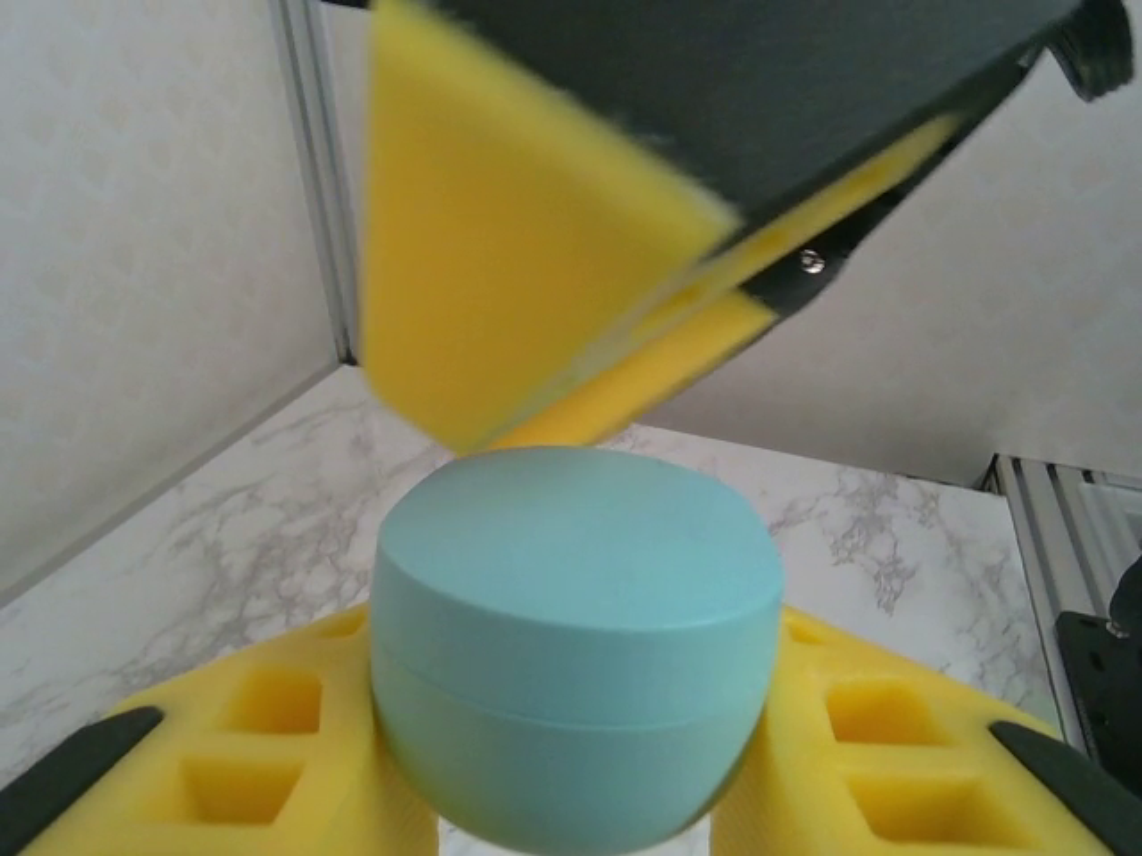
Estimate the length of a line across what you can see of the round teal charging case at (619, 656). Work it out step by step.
Real size ≈ 3.6 cm
Endpoints: (372, 632), (769, 672)
Size in the image = √((769 - 372)² + (672 - 632)²) = 399 px
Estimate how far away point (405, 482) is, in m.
0.63
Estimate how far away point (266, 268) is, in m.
0.73
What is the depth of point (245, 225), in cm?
69.2
